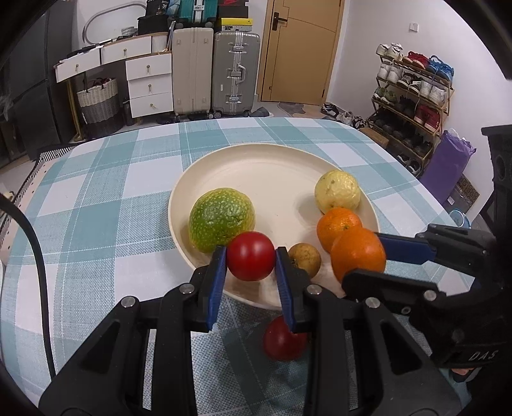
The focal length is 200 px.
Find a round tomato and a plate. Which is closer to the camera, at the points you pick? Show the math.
Round tomato: pixel (251, 256), depth ≈ 10.8 cm
Plate: pixel (256, 159), depth ≈ 25.8 cm
Depths: 10.8 < 25.8
Answer: round tomato
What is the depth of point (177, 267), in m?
0.152
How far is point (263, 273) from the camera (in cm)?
10.9
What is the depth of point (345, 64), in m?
1.741
